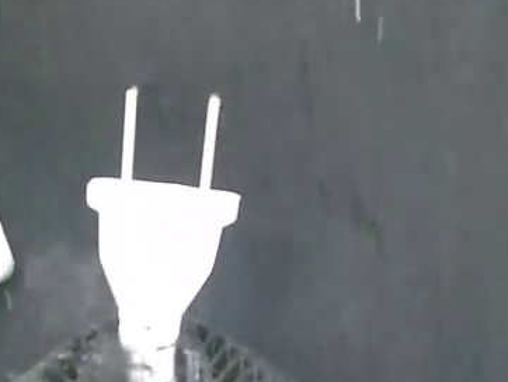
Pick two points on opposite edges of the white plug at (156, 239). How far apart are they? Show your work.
Physical span ≈ 2.2 cm
Opposite edges: (100, 219), (214, 260)
Span in pixels = √((214 − 100)² + (260 − 219)²) = 121 px
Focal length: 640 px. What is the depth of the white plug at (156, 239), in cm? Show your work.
Distance from the camera = focal length × physical span / span in pixels = 640 × 2.2 / 121 = 11.6 cm
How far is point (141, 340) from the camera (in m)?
0.123
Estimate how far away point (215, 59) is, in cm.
17.0
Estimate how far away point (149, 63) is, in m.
0.167
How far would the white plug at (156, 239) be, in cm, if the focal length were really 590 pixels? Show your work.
Distance from the camera = focal length × physical span / span in pixels = 590 × 2.2 / 121 = 10.7 cm
